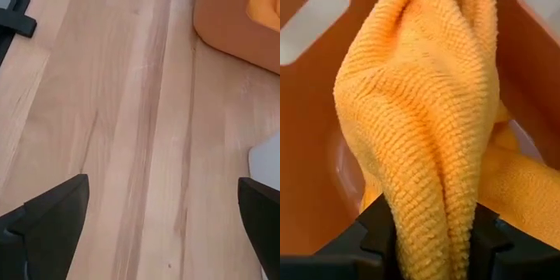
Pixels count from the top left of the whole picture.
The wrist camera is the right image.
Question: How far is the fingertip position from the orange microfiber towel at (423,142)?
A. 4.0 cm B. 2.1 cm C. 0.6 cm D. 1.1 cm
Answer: A. 4.0 cm

